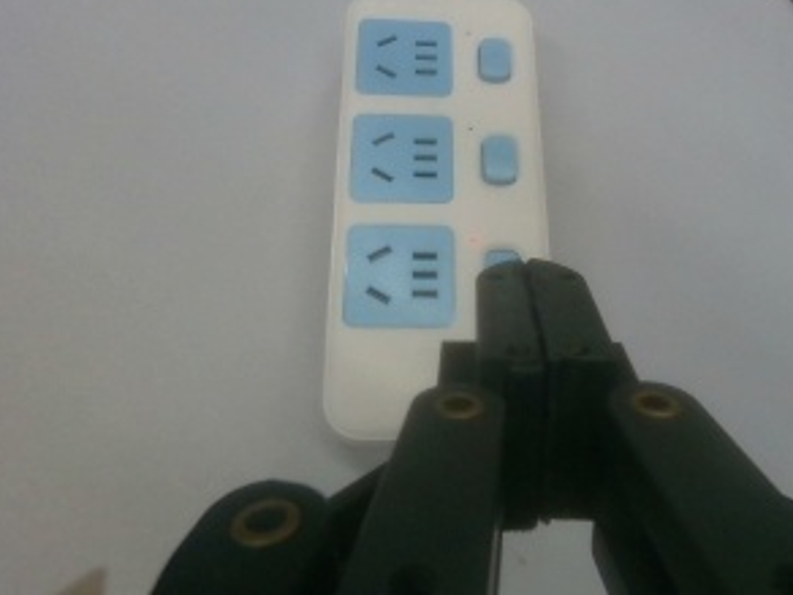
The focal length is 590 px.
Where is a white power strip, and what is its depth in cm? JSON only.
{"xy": [438, 215], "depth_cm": 19.2}
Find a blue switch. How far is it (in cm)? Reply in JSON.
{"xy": [498, 148], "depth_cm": 20.2}
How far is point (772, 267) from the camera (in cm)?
23.2
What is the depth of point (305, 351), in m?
0.203
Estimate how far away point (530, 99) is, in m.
0.212
